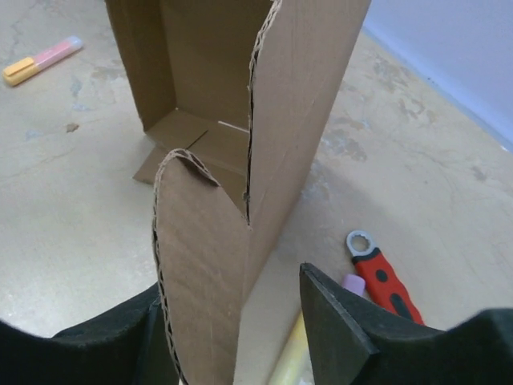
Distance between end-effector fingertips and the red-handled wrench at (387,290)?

25.8 cm

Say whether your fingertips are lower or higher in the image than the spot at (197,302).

higher

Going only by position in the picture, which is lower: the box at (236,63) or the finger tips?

the finger tips

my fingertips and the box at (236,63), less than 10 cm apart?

no

